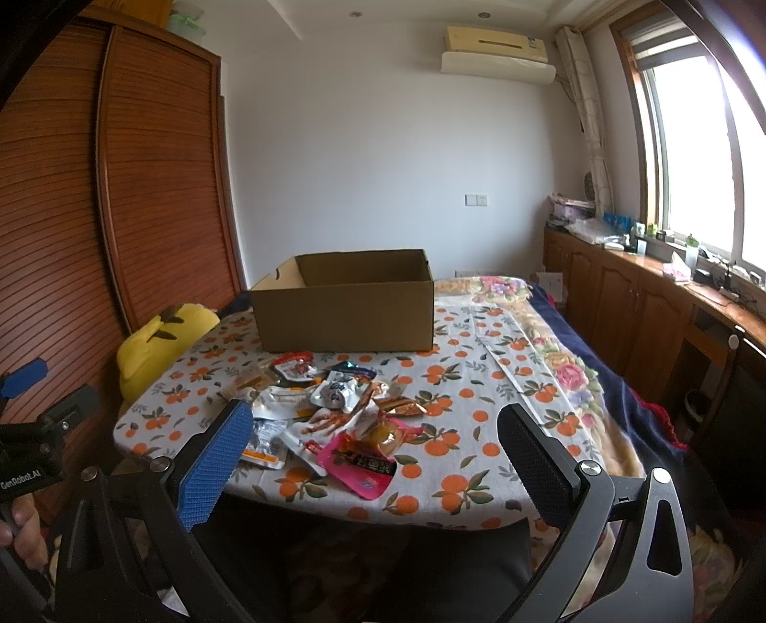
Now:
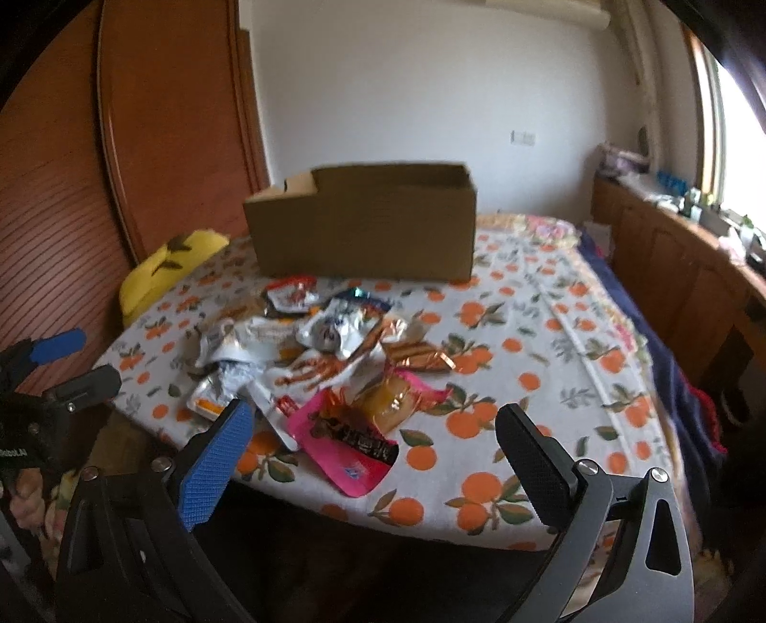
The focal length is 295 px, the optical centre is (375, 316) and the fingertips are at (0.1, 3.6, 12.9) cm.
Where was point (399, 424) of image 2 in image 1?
[393, 451]
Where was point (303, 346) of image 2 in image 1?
[316, 406]
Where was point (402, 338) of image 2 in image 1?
[386, 396]
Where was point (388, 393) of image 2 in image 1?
[385, 430]
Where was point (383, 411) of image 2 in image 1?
[383, 441]
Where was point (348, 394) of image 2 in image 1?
[357, 433]
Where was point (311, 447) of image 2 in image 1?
[336, 471]
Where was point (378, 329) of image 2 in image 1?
[369, 391]
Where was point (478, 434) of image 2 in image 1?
[447, 452]
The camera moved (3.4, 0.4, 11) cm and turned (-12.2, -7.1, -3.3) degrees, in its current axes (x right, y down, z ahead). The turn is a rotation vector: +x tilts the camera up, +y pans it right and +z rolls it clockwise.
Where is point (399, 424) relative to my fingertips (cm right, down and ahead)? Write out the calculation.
Same point in image 1: (393, 451)
Lens distortion: too large to triangulate
Estimated depth ≈ 19.5 cm
Right of the camera ≈ 1.7 cm
Down from the camera ≈ 7.5 cm
Offset = (right, down, depth) - fingertips = (1.7, 7.5, 19.5) - (0.1, 3.6, 12.9) = (1.6, 3.9, 6.6) cm
Would the fingertips close on that exact spot? no
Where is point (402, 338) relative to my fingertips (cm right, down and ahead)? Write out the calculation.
Same point in image 1: (386, 396)
Lens distortion: too large to triangulate
Estimated depth ≈ 27.8 cm
Right of the camera = (x - centre x) × depth / focal length = (402 - 375) × 27.8 / 295 = 2.5 cm
Down from the camera = (y - centre y) × depth / focal length = (338 - 316) × 27.8 / 295 = 2.1 cm
Offset = (right, down, depth) - fingertips = (2.5, 2.1, 27.8) - (0.1, 3.6, 12.9) = (2.4, -1.5, 14.9) cm
Would the fingertips close on that exact spot? no
